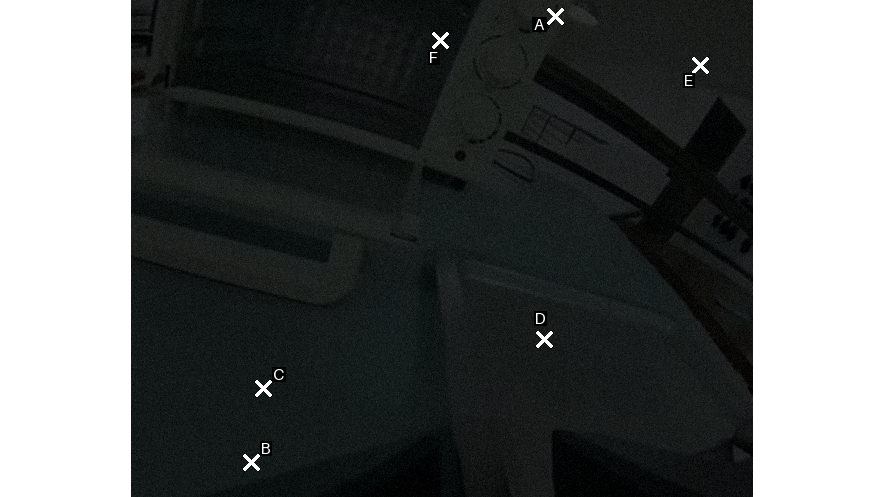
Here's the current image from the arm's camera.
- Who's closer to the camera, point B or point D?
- point B
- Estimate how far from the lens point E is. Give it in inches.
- 90.1 inches
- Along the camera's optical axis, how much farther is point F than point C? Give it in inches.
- 13.4 inches
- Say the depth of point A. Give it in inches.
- 9.5 inches
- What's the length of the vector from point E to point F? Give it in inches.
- 146.1 inches
